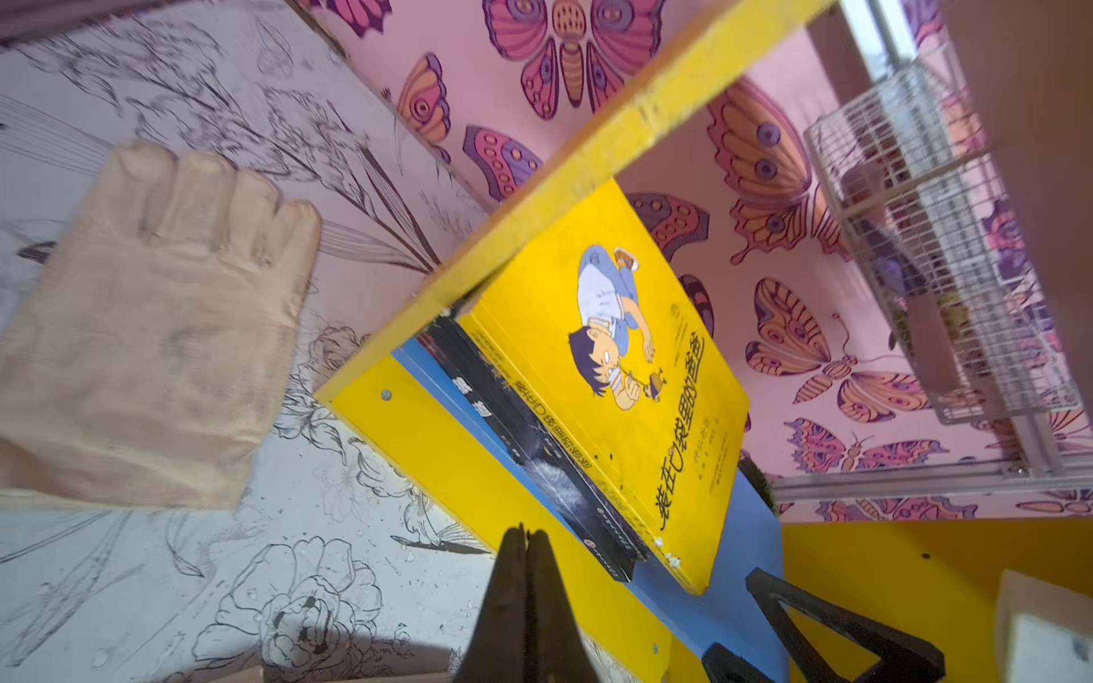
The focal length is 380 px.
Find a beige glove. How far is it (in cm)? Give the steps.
Pixel: (146, 347)
Edge pixels: (110, 504), (190, 152)
Apparent size = √((190 - 110)² + (504 - 152)²) = 361 px
Physical size ≈ 23.5 cm
Distance = focal length · physical size / apparent size = 380 · 23.5 / 361 = 24.7 cm
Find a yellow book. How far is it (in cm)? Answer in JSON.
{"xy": [582, 321], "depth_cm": 20.3}
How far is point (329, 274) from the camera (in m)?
0.35
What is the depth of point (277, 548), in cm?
26.5
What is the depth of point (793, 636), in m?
0.22
